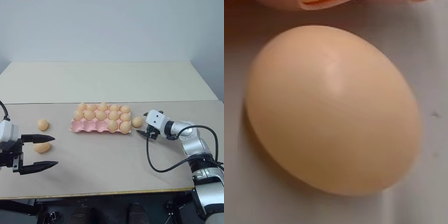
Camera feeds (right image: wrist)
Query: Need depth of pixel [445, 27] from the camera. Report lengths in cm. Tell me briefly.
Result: Seen from the camera, pixel [445, 27] lies at a depth of 18.9 cm.
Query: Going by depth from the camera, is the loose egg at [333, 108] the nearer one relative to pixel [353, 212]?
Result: yes
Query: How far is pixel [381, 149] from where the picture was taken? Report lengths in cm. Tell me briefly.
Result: The depth of pixel [381, 149] is 10.8 cm.
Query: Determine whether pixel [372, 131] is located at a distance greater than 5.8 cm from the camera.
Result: yes
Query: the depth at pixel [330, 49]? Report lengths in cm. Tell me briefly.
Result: Looking through the camera, pixel [330, 49] is about 11.1 cm away.
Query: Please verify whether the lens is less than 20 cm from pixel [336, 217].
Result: yes
